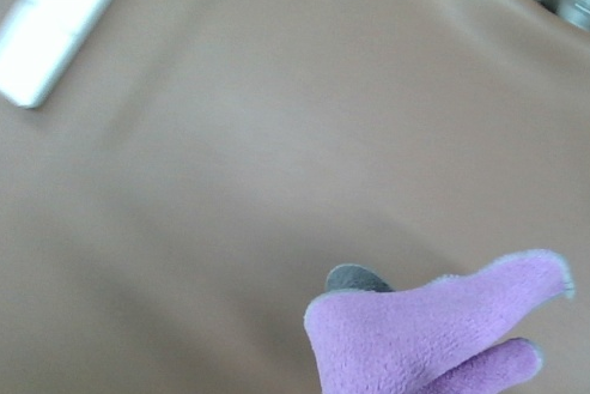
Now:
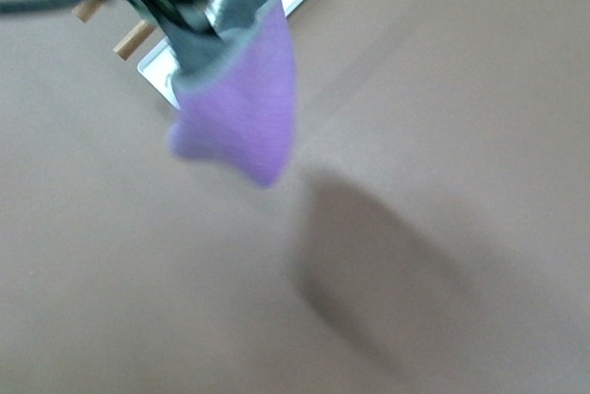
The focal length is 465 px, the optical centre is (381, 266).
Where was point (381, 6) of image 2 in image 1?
out of view
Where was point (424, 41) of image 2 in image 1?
[233, 0]
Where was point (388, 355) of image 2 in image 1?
[234, 296]
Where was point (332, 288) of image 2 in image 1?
[181, 246]
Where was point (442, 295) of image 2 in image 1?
[273, 235]
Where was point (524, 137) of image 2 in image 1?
[329, 76]
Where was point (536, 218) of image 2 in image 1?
[346, 150]
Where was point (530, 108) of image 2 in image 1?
[331, 48]
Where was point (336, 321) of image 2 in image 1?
[188, 275]
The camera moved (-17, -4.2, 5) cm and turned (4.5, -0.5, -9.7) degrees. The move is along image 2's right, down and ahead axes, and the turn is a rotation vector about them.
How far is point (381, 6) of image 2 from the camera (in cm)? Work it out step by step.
In image 1: out of view, so can't triangulate
Depth ≈ 55.1 cm
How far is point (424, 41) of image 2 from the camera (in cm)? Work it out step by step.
In image 1: (233, 0)
Lens distortion: small
With the camera's turn undone = (233, 0) rotated by (-4.5, 0.5, 9.7) degrees = (285, 27)
Parallax in x = 285 − 424 = -139 px
Pixels from centre = 285 − 381 = -96 px
Depth = (focal length × move right − pixels from centre × move ahead) ÷ parallax = (465 × (-17) − (-96) × 5) ÷ (-139) = (-7905 − (-480)) ÷ (-139) = -7425 ÷ (-139) = 53.4 cm
